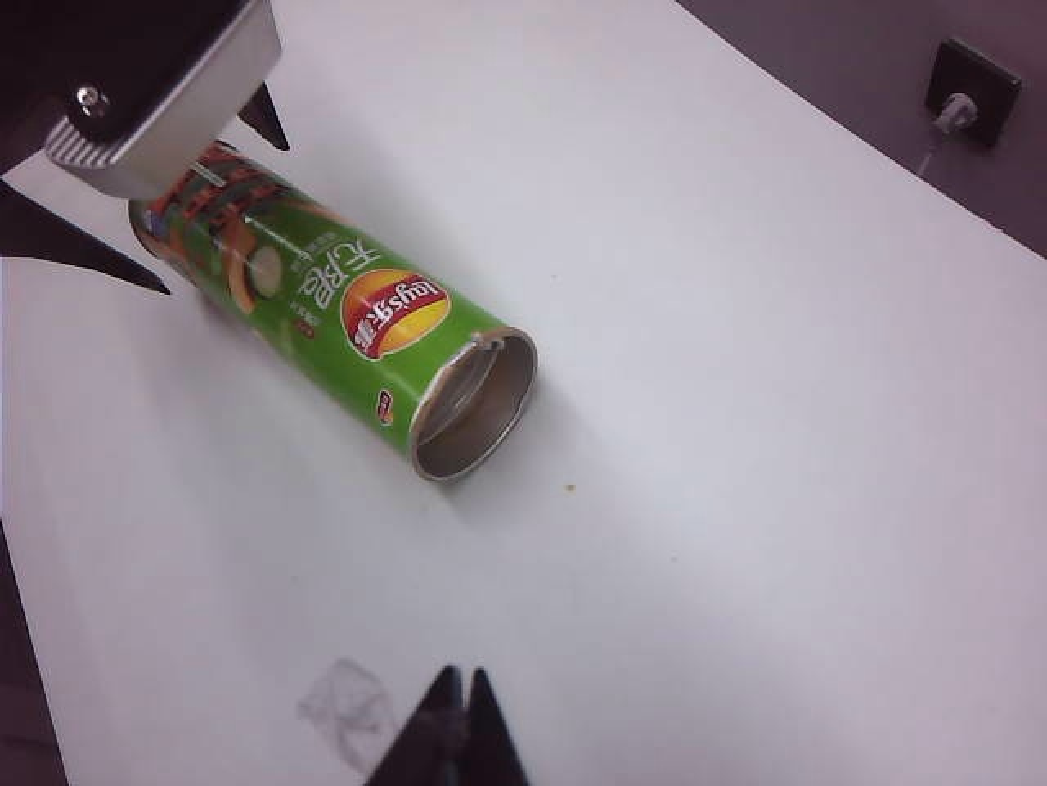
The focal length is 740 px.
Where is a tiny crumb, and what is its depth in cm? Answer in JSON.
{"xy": [673, 560], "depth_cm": 29.5}
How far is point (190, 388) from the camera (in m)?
0.38
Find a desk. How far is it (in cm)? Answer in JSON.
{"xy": [786, 411], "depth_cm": 31.4}
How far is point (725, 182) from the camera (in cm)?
37.3
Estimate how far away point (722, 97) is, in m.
0.40
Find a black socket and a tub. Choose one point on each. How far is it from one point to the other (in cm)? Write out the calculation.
Black socket: pixel (969, 84), depth ≈ 75.3 cm
Tub: pixel (352, 313), depth ≈ 28.8 cm
Difference in the image plane ≈ 58.2 cm
Depth difference = 75.3 - 28.8 = 46.5 cm
Total distance = √(difference in the image plane² + depth difference²) = √(58.2² + 46.5²) = 74.5 cm
